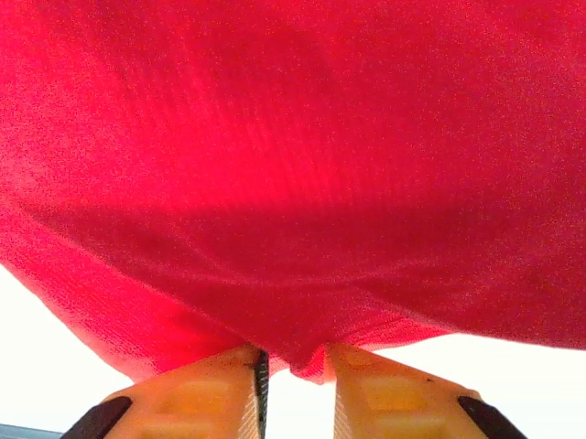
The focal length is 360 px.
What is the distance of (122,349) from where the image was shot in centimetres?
8.8

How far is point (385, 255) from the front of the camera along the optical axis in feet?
0.267

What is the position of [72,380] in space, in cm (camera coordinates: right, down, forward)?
(-7.5, 5.4, 12.2)

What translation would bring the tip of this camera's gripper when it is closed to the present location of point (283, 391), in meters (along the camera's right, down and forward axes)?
(-0.004, 0.020, 0.024)

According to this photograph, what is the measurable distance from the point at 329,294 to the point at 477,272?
35 mm

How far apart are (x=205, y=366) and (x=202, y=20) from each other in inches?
2.62

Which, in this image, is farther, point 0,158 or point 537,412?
point 537,412

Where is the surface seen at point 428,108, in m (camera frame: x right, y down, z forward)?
(0.026, -0.022, 0.070)

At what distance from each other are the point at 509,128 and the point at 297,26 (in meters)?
0.046

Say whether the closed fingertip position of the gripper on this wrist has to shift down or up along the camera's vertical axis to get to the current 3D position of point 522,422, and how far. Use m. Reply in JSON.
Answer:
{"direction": "down", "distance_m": 0.030}

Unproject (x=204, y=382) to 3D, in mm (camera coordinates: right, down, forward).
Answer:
(-17, 31, 70)

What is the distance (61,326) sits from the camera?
10.9 cm

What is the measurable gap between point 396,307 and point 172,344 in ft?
0.183

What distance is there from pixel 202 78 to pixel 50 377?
11.8 centimetres

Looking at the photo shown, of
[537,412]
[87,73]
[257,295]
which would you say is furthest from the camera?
[537,412]

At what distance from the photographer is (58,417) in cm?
13.3

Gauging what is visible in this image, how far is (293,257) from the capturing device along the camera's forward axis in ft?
0.267

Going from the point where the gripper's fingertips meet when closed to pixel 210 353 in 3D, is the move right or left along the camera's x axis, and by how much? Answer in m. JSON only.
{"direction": "left", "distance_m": 0.021}

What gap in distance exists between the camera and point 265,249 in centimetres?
8.1

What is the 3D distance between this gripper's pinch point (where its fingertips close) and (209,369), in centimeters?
2.7

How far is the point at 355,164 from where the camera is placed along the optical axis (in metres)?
0.074

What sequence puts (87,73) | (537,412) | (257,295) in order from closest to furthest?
(87,73) → (257,295) → (537,412)

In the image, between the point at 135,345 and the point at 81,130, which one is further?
the point at 135,345

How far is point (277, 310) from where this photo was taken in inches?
3.37

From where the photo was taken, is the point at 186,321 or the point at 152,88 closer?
the point at 152,88

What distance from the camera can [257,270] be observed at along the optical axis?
0.082 meters

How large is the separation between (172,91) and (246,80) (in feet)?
0.045
